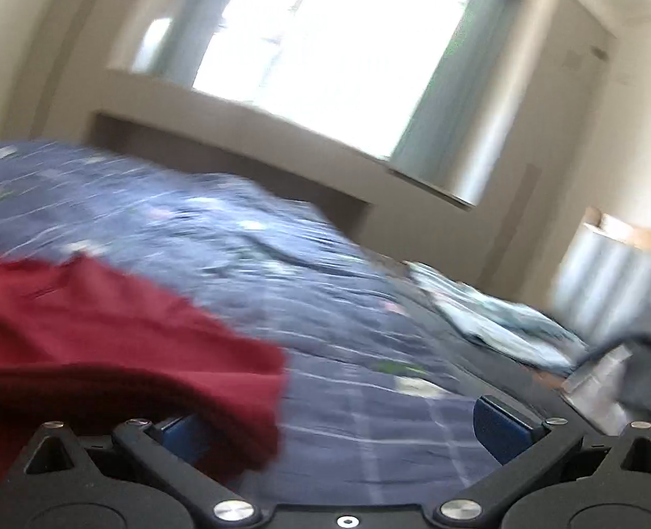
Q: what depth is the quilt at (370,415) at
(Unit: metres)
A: 0.253m
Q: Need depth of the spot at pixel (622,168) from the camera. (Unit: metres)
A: 1.514m
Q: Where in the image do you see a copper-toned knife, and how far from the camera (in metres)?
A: Not visible
